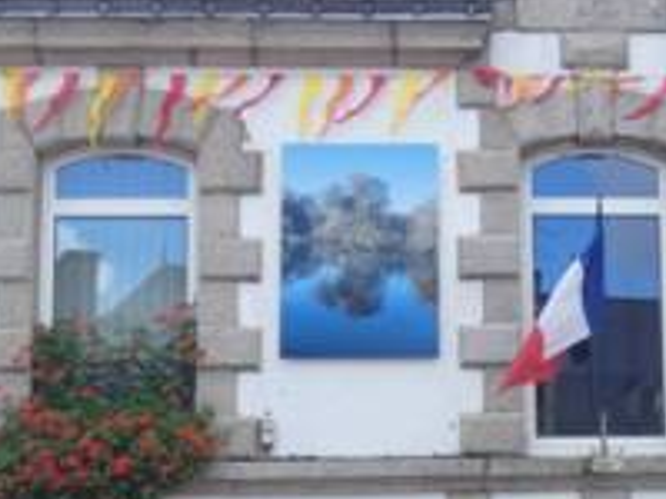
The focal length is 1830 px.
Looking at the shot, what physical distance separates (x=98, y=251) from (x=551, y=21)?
2.99m

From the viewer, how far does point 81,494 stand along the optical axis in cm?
997

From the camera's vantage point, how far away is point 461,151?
10.8 m

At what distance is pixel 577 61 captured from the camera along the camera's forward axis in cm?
1086

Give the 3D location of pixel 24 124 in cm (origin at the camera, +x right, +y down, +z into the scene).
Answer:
(-176, -71, 1088)

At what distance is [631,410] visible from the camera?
10.5 metres

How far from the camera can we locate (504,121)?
1078 cm

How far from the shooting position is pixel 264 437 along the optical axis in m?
10.3

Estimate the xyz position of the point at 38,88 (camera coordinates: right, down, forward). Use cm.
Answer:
(-169, -93, 1095)

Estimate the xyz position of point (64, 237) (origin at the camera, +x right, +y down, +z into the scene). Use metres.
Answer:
(-1.55, -0.06, 10.93)

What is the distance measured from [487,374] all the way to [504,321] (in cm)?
33

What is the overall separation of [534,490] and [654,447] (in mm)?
778

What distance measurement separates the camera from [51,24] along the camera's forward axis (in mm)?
10906

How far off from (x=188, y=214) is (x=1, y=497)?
199 cm

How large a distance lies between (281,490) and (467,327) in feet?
4.61

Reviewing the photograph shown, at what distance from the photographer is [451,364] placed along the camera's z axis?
1044cm

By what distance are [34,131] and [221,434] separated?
2091 mm

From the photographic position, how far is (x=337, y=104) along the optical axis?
1086 centimetres
